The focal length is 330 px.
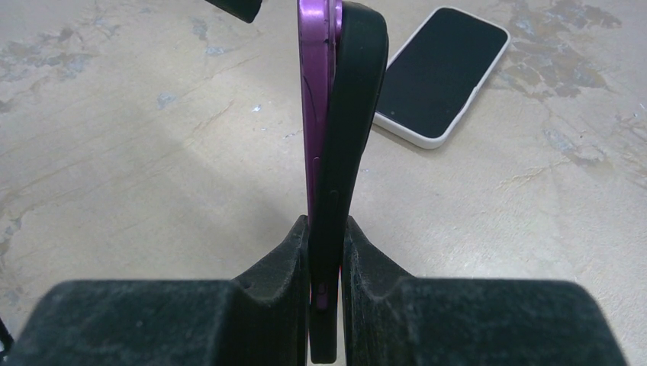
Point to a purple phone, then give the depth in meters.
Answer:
(314, 100), 0.084 meters

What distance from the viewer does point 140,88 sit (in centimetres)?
29.7

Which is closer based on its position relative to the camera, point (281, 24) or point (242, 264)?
point (242, 264)

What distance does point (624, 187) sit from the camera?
9.21 inches

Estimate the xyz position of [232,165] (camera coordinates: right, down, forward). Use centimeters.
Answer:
(-7.5, -1.8, 25.6)

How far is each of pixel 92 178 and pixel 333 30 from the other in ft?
0.85

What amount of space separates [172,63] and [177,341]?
335 millimetres

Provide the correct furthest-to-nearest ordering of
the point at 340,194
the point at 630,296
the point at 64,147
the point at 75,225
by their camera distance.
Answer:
the point at 64,147 → the point at 75,225 → the point at 630,296 → the point at 340,194

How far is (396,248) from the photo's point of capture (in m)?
0.22

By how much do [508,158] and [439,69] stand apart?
0.09 metres

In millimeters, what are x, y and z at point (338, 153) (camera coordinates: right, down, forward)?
(2, -9, 87)

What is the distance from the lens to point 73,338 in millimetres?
31

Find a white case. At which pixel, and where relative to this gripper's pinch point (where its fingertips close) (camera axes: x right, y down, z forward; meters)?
(442,72), offset (0.095, -0.111, 0.123)

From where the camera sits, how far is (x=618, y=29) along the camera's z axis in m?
0.30

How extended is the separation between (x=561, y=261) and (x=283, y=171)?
0.651ft

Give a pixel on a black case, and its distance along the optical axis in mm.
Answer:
(355,91), 80 mm

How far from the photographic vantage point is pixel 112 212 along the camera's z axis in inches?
9.55

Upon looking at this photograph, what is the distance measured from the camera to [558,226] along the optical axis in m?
0.22

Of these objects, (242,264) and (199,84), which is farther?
(199,84)

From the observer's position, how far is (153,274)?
22.1cm
